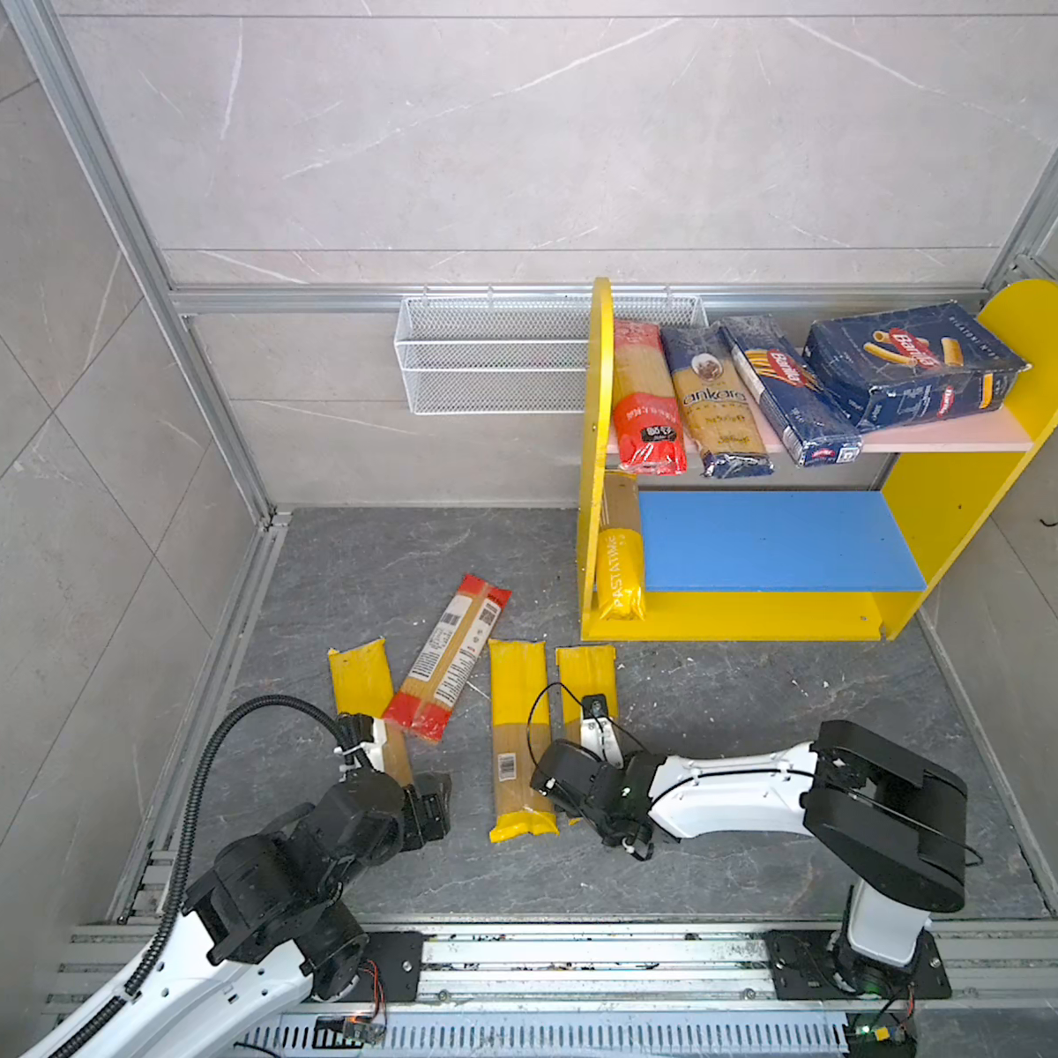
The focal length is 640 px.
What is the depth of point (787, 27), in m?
0.708
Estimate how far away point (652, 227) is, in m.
0.870
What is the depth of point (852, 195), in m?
0.844
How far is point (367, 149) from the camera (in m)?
0.792
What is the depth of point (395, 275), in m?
0.919
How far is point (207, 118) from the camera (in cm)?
77.2
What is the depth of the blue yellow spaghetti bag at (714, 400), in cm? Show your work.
Endpoints: (681, 411), (746, 390)
True size ~ 8.2 cm
Size in pixels = sqrt((746 - 681)**2 + (411 - 390)**2) = 68 px
Distance = focal length * true size / size in pixels = 640 * 8.2 / 68 = 77.2 cm
